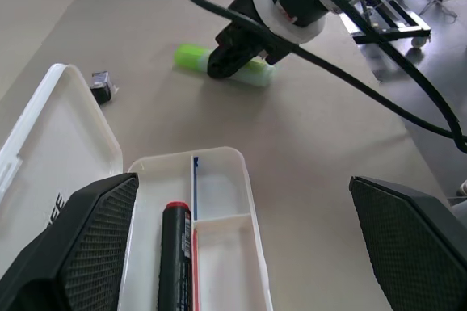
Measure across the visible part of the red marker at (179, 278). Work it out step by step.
Real size ≈ 1.6 cm
Endpoints: (159, 278), (191, 278)
Apparent size = 191 - 159 = 32 px
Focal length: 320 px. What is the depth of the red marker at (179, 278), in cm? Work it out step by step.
Depth = focal length · real size / apparent size = 320 · 1.6 / 32 = 16.0 cm
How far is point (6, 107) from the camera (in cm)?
29.8
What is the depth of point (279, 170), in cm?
21.3
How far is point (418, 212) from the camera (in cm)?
7.0
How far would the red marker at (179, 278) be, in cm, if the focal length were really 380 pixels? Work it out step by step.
Depth = focal length · real size / apparent size = 380 · 1.6 / 32 = 19.0 cm
